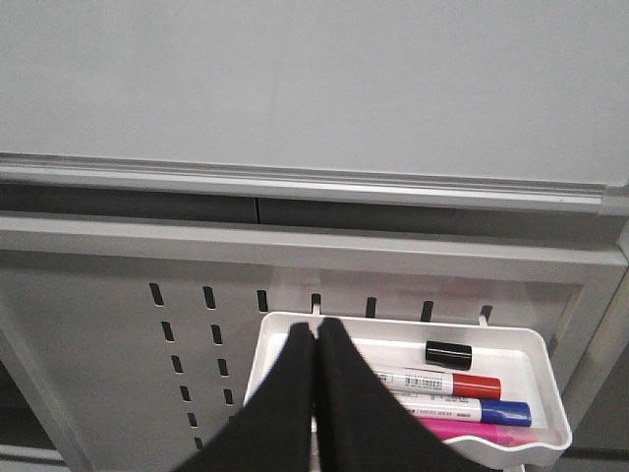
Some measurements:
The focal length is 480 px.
Which is at less depth: the black cap at (449, 353) or the surface at (221, 146)?
Options: the surface at (221, 146) | the black cap at (449, 353)
=> the surface at (221, 146)
Which is at less depth: the surface at (200, 258) or the surface at (292, 101)?
Options: the surface at (292, 101) | the surface at (200, 258)
=> the surface at (292, 101)
Which is at less depth: the white tray at (393, 324) or the surface at (475, 267)?
Options: the white tray at (393, 324) | the surface at (475, 267)
=> the surface at (475, 267)
Which is at less depth: the surface at (74, 393) or the surface at (519, 375)?
Options: the surface at (519, 375) | the surface at (74, 393)
=> the surface at (519, 375)
For the log: distance between the white tray at (393, 324) and the black cap at (449, 353)?
Options: 8.3 cm | 29.6 cm | 15.6 cm | 4.4 cm
=> 4.4 cm
